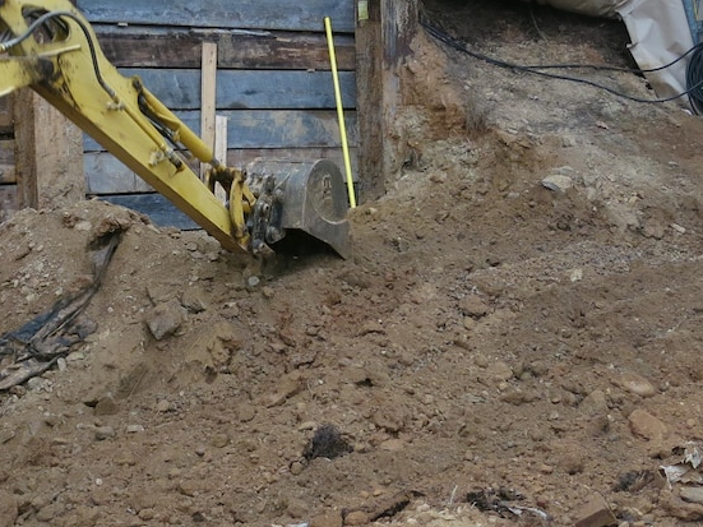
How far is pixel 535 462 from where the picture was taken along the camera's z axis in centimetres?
442

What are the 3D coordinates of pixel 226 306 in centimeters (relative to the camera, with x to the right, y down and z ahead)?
(-60, 21, 585)

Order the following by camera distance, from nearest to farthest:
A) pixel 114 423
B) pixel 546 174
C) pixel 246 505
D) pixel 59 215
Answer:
1. pixel 246 505
2. pixel 114 423
3. pixel 59 215
4. pixel 546 174

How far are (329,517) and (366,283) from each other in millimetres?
2280

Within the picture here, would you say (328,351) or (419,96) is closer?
(328,351)

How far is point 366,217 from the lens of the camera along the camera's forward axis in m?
7.38

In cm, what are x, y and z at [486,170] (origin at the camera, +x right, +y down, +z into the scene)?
(85, -60, 806)

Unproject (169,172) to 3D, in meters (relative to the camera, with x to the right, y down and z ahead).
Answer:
(-0.81, -0.40, 5.35)

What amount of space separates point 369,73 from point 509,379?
11.5ft

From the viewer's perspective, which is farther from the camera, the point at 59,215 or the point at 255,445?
the point at 59,215

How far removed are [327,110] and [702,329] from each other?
10.9 feet

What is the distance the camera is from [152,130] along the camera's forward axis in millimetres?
5266

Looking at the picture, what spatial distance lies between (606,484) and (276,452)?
1.25 m

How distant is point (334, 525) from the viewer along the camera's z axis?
3.93 metres

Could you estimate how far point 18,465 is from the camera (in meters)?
4.93

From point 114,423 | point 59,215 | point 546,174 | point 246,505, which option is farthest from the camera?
point 546,174

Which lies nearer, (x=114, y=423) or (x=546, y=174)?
(x=114, y=423)

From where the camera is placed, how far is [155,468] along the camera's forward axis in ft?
15.6

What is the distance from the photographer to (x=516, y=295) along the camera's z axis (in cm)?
621

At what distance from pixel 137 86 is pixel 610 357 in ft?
7.76

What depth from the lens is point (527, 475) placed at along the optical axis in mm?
4290

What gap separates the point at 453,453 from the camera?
4.65 meters

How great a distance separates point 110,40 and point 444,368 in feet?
10.6
